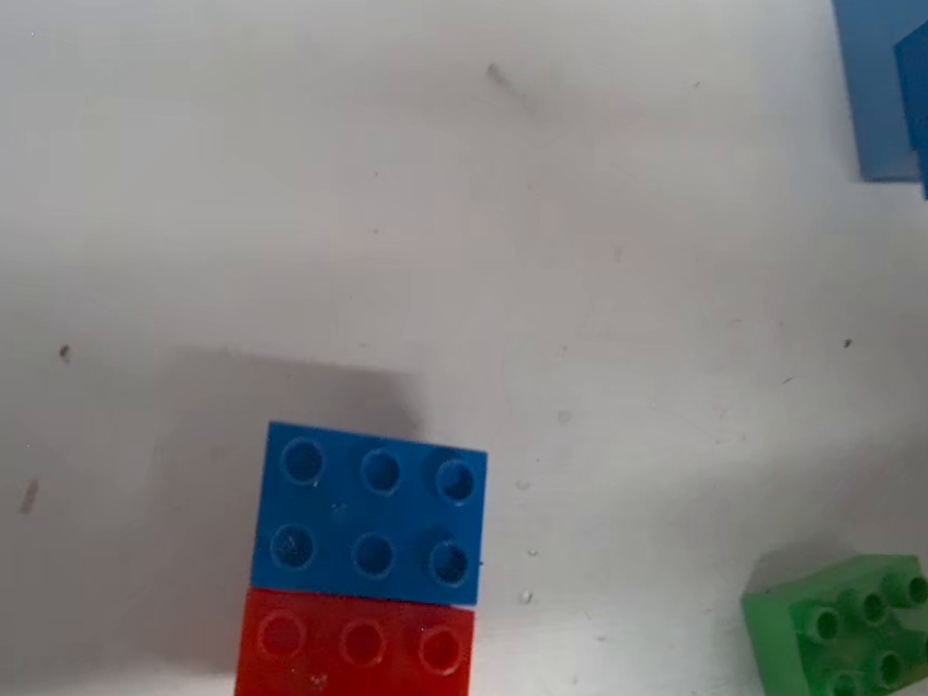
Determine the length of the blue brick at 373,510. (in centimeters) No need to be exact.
about 5 cm
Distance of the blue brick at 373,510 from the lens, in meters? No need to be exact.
about 0.16 m
